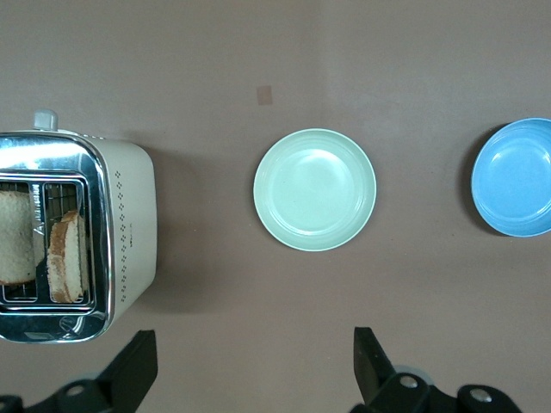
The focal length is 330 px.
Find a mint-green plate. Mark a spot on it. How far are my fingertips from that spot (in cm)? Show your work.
Where the fingertips would meet: pixel (257, 336), depth ~ 16.4 cm
Mint-green plate: pixel (314, 190), depth ~ 55.3 cm
Ahead = object depth - fingertip depth = 55.3 - 16.4 = 38.9 cm
Right of the fingertips ~ 7.1 cm
Down from the fingertips ~ -9.5 cm
Total distance = sqrt(ahead**2 + right**2 + down**2) = sqrt(38.9**2 + 7.1**2 + (-9.5)**2) = 40.7 cm
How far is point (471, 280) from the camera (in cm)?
59.3
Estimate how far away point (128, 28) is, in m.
0.513
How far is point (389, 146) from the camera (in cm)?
55.5
